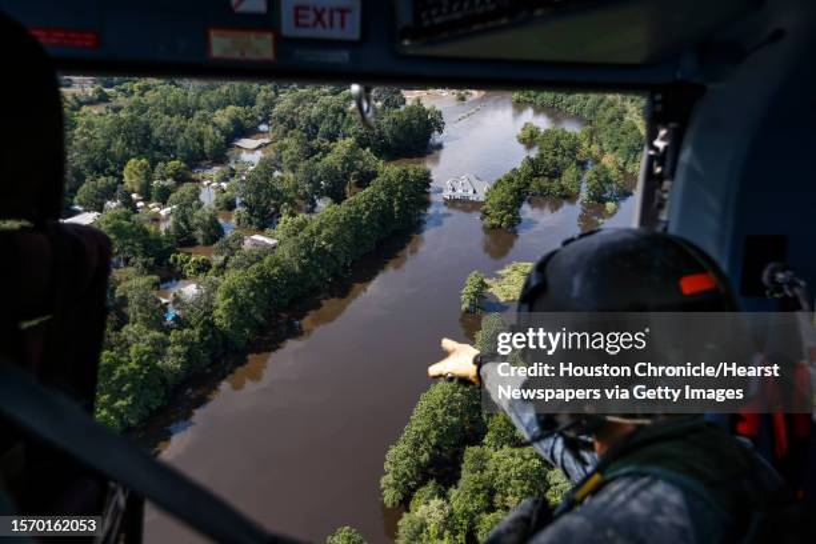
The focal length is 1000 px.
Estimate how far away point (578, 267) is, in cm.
152.1
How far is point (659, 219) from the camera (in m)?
2.406
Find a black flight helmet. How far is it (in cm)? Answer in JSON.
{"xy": [626, 276], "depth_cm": 149.1}
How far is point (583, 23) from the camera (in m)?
1.996
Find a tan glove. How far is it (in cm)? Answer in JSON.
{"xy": [456, 363], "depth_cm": 207.3}
